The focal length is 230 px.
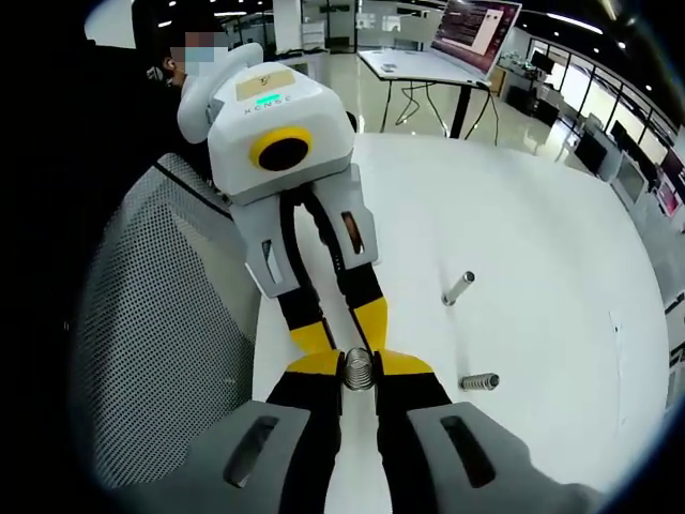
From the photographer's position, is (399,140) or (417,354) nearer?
(417,354)

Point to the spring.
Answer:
(359, 371)

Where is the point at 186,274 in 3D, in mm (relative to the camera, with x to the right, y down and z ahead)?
(-160, 21, 177)

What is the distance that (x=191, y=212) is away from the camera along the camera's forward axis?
18.5 cm

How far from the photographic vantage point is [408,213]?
310 mm

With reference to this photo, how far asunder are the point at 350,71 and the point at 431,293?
4.09 meters

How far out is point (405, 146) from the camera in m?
0.41

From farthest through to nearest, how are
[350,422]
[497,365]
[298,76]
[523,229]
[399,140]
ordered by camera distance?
[399,140] → [523,229] → [497,365] → [350,422] → [298,76]

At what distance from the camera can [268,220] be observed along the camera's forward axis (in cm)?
12.7

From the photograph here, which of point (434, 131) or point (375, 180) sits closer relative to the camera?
point (375, 180)

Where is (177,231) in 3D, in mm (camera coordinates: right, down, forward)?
(-166, -20, 168)

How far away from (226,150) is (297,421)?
96 mm

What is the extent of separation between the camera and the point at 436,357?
7.93 inches

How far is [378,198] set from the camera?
32.6 cm

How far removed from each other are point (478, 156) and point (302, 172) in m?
0.45

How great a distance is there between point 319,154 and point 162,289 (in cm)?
18.0

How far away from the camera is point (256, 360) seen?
0.20 metres

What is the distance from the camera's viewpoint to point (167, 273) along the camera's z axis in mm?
156
